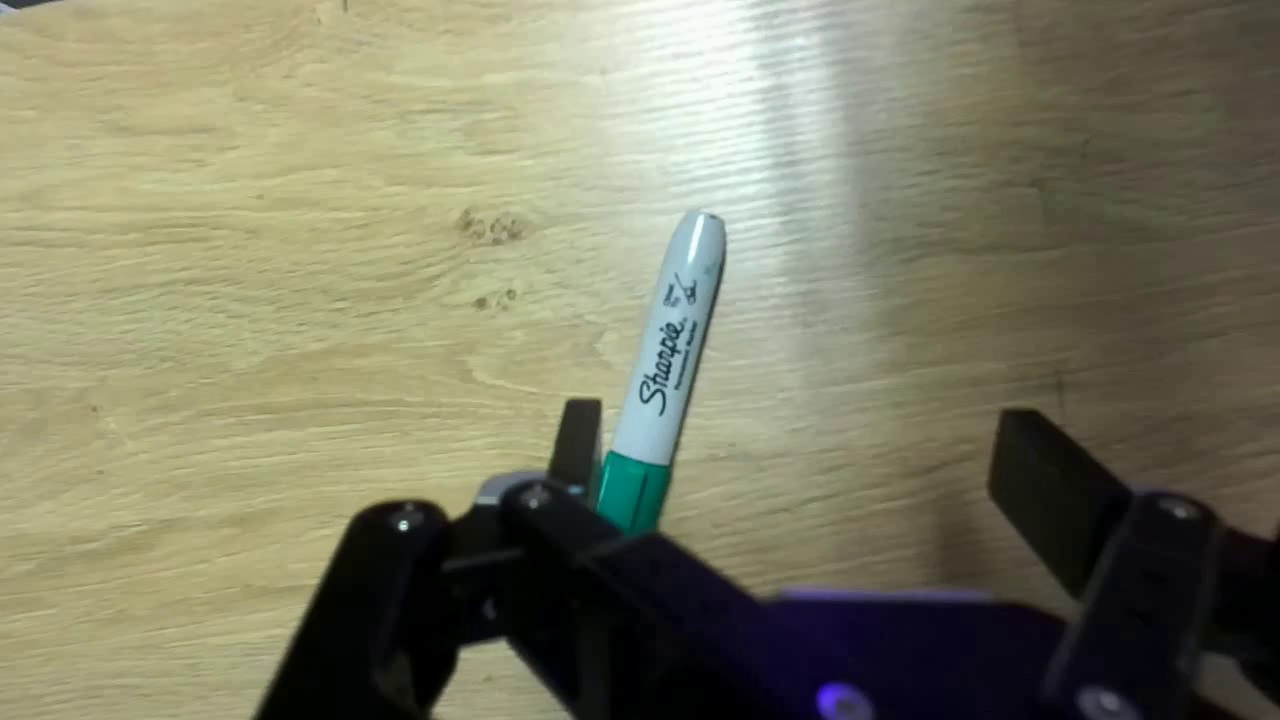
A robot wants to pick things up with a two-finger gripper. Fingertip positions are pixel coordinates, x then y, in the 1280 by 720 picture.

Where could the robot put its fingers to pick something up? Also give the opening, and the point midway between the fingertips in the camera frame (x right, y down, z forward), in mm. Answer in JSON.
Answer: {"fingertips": [[596, 345], [737, 388]], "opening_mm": 52, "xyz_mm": [7, 2, 255]}

